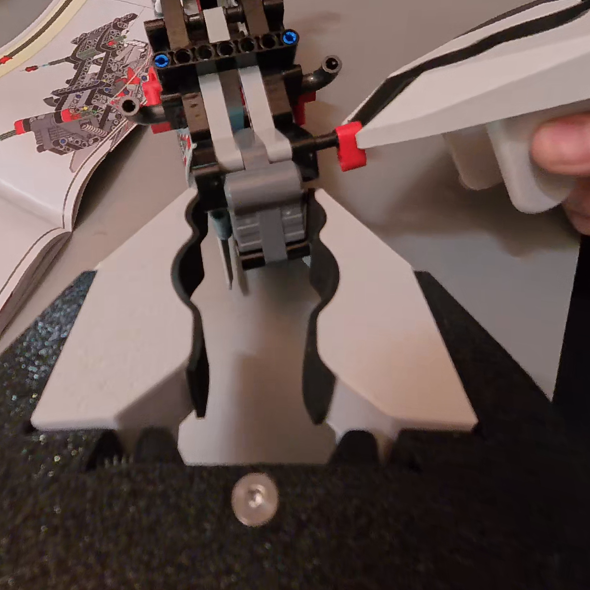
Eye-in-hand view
In three-dimensional space, how far apart are point x=378, y=342 and the red bush near x=349, y=146? No need to be exact.
Best guess: 7 cm.
In three-dimensional space, how far apart are point x=491, y=82 and point x=414, y=21? No need to be exact.
Best guess: 17 cm.
In three-dimensional space, how far apart are point x=445, y=24 and point x=244, y=77? No need to be exact.
Best guess: 17 cm.
In three-dimensional space, how far apart are point x=527, y=322 and point x=485, y=258? No need to be exact.
Best guess: 3 cm.
Of point x=485, y=258 and the red bush near x=349, y=146, is the latter farther from the camera? Answer yes or no.
no
Which one is closer up, point x=244, y=77 or point x=527, y=322?
Point x=244, y=77, by the look of it.
